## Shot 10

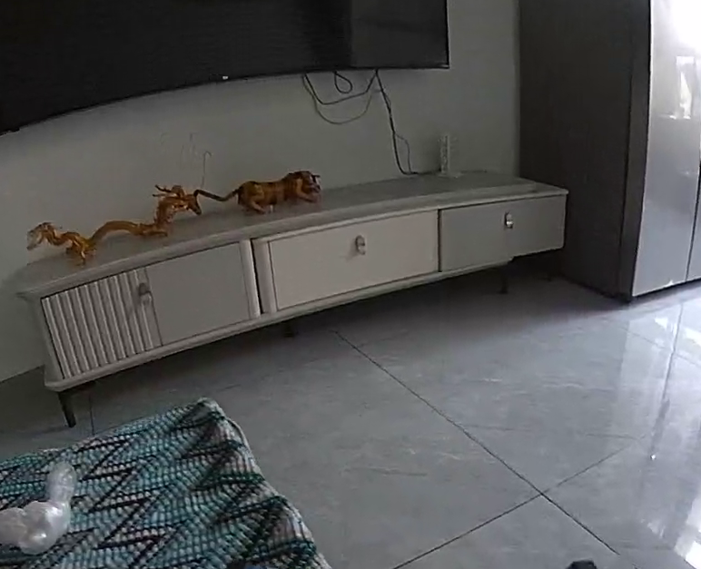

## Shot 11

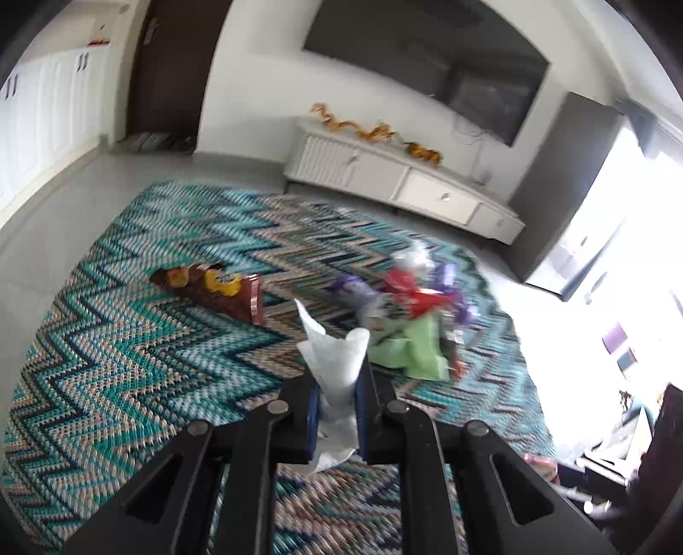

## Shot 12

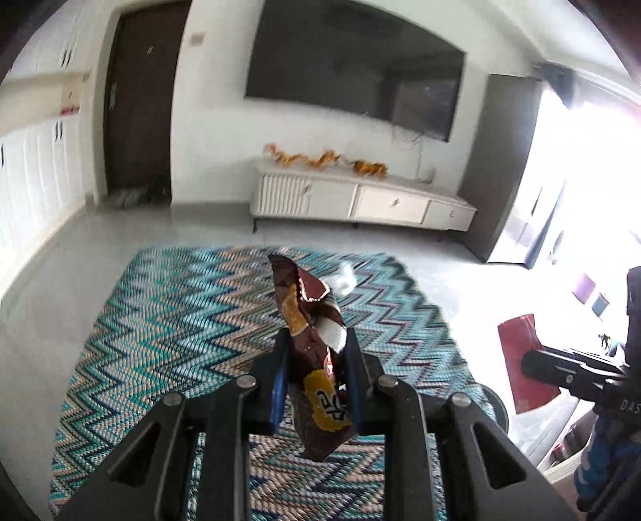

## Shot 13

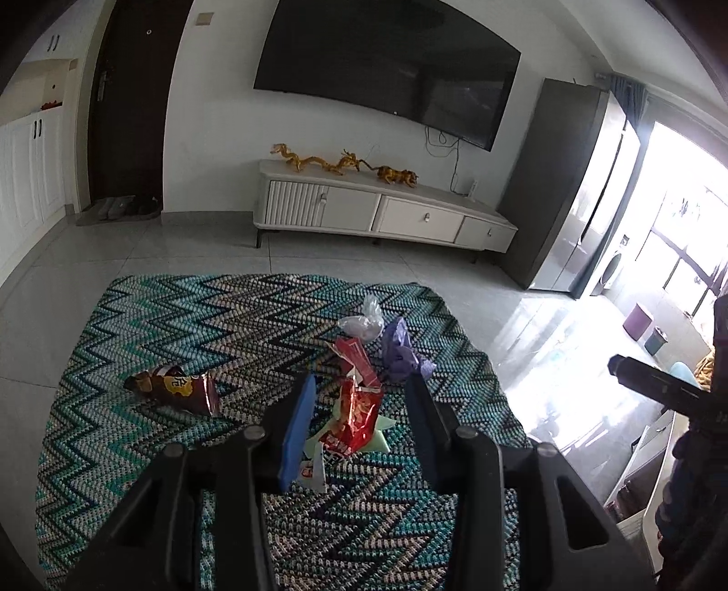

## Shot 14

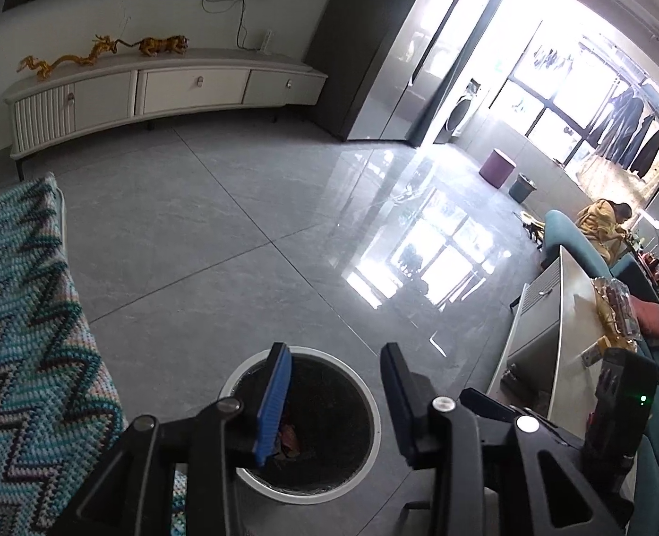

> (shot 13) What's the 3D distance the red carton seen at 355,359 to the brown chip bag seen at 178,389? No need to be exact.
19 centimetres
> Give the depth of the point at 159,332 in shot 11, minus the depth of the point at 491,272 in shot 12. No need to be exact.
-149 centimetres
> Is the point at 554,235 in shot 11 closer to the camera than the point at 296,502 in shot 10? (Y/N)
N
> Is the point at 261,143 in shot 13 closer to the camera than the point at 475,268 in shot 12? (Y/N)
Y
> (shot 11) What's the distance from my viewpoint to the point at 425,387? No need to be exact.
23 centimetres
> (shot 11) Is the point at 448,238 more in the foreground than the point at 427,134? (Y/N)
N
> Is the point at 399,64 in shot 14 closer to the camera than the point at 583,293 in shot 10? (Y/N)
Y
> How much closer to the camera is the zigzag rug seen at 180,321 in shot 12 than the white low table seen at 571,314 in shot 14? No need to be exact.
31 centimetres
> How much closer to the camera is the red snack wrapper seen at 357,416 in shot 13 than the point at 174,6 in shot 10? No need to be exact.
120 centimetres
